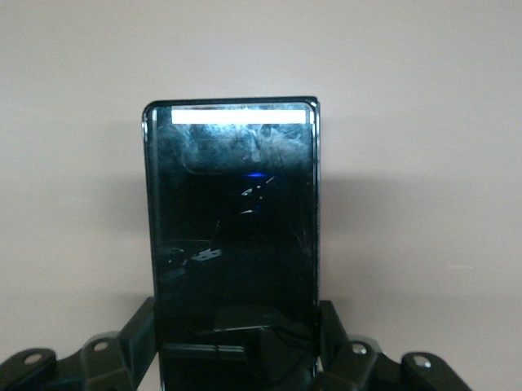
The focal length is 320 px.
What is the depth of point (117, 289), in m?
0.170
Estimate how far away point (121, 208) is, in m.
0.165
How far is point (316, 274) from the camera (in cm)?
13.2
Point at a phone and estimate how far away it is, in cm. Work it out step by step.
Location: (232, 163)
Endpoints: (151, 243), (317, 243)
Size in the image = 317 − 151 = 166 px
Actual size ≈ 7.0 cm
Distance = focal length × actual size / size in the image = 320 × 7.0 / 166 = 13.5 cm
